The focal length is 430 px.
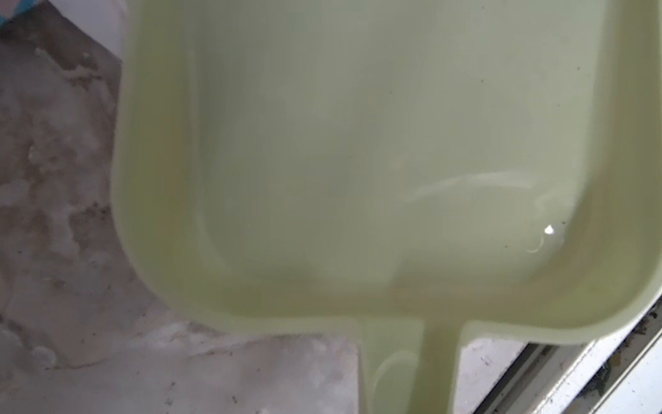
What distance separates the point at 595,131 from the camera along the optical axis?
4.30 inches

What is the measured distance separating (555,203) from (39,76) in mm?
157

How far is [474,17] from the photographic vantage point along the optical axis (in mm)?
115

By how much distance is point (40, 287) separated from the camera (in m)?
0.163

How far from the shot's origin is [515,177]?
0.366 ft

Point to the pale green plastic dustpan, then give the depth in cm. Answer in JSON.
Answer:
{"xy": [393, 105], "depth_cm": 11.6}

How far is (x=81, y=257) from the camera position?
15.9 centimetres

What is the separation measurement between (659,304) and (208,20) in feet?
0.546

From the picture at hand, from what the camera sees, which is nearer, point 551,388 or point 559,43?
point 559,43

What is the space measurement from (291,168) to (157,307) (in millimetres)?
76

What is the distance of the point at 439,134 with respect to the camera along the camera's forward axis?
11.5cm

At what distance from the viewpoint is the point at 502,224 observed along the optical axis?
111mm

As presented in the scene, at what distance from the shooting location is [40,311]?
0.165 meters

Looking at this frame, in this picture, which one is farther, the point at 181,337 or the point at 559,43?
the point at 181,337

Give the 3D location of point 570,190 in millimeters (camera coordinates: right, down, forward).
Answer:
(66, -4, 110)

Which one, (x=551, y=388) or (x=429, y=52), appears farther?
(x=551, y=388)

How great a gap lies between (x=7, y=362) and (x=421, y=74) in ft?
0.558

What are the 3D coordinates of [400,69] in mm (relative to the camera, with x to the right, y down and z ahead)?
(20, -35, 117)
